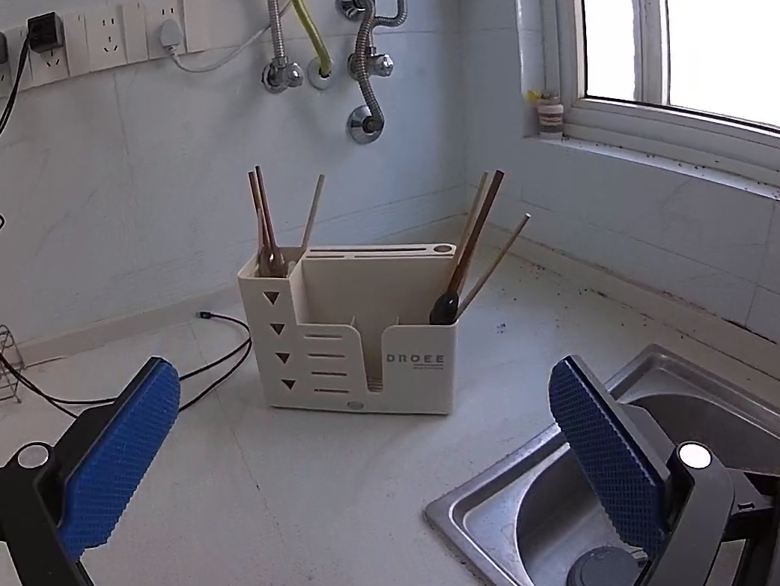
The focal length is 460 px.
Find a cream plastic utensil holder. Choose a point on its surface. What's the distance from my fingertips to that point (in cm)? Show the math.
Where the fingertips would meet: at (366, 360), depth ≈ 12.9 cm
Cream plastic utensil holder: at (343, 333), depth ≈ 43.6 cm
Forward = object depth - fingertip depth = 43.6 - 12.9 = 30.7 cm
Right of the fingertips ≈ -2.0 cm
Down from the fingertips ≈ 6.0 cm
Distance = √(forward² + right² + down²) = √(30.7² + (-2.0)² + 6.0²) = 31.3 cm
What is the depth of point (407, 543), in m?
0.315
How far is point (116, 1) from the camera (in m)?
0.508
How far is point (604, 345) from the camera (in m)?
0.529
